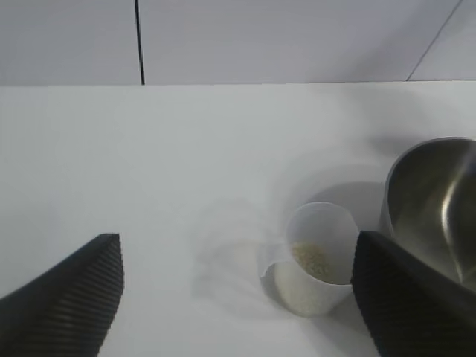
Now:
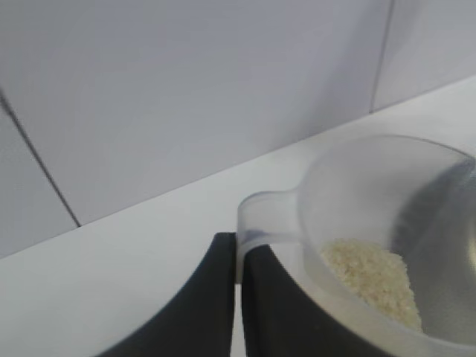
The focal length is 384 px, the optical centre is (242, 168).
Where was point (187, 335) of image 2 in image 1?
on the gripper
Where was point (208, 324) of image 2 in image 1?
on the gripper
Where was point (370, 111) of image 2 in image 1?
[407, 80]
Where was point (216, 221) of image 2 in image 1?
[251, 116]
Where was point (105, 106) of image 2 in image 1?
out of view
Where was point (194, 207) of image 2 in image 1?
[236, 98]
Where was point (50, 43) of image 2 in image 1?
out of view
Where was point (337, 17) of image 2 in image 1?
out of view
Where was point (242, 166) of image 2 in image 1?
[285, 81]
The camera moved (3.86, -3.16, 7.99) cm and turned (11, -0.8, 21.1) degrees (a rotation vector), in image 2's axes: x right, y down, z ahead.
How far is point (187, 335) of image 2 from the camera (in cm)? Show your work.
Match in image 1: it moves with the camera, so can't triangulate
Depth by eye ≈ 6.7 cm
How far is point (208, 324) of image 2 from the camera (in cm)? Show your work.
Match in image 1: it moves with the camera, so can't triangulate
Depth by eye ≈ 7.1 cm
